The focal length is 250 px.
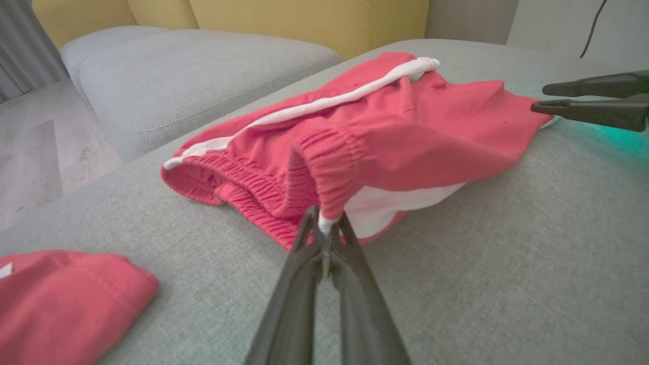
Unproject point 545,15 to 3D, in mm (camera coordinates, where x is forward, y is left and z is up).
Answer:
(773, -731, 594)

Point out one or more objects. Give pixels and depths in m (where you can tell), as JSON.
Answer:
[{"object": "shorts", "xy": [406, 137]}, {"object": "yellow backrest", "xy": [304, 20], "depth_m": 0.745}]

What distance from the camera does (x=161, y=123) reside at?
0.433 meters

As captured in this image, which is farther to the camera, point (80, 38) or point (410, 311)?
point (80, 38)

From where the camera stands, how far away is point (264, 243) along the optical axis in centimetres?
15.6

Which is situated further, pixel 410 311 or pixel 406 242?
pixel 406 242

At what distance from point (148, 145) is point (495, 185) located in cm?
51.1

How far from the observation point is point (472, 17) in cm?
70.8

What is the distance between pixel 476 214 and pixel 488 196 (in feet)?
0.067

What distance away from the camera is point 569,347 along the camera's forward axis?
0.316 ft

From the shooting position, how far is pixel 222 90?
1.596ft

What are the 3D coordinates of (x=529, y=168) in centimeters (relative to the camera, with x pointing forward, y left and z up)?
(17.6, -14.9, 1.9)

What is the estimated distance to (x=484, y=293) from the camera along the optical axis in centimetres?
11.6

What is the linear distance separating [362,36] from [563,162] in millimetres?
630

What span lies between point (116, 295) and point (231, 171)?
9.2cm

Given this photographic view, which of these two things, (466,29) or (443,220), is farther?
(466,29)

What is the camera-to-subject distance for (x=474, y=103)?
9.33 inches

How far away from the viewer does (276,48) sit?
0.630 m
